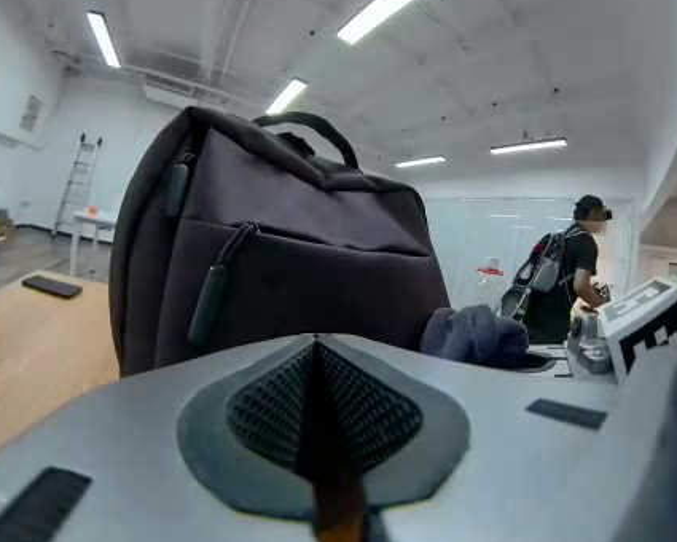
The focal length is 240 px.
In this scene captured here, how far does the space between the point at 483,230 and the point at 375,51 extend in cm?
391.0

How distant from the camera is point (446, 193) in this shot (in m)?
5.22

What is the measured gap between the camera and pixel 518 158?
13.021 ft

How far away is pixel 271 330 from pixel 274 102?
376.0cm

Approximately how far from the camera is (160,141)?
11.4cm

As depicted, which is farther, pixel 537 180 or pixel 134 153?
pixel 537 180

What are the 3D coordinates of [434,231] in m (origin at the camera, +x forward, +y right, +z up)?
(5.401, 2.219, 0.844)

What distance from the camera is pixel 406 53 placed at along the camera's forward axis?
97.15 inches

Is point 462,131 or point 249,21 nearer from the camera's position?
point 249,21

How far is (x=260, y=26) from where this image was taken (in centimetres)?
206.4

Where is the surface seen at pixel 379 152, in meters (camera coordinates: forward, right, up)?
(5.284, 1.045, 2.796)

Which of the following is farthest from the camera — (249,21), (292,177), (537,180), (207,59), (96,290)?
(537,180)

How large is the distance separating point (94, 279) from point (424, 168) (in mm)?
6747

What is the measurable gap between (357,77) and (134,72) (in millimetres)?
3904

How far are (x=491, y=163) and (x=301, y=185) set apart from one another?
227.15 inches

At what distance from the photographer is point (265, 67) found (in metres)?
3.01

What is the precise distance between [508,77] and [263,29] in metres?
3.62

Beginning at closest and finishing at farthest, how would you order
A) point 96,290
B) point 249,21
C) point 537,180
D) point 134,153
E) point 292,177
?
point 292,177 < point 96,290 < point 249,21 < point 134,153 < point 537,180

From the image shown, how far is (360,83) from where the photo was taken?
3352 mm

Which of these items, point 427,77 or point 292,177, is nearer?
point 292,177

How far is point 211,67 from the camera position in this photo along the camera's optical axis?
2595 millimetres

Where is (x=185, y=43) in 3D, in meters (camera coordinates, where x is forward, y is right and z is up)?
(2.118, -2.234, 3.253)

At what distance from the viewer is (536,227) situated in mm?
3850
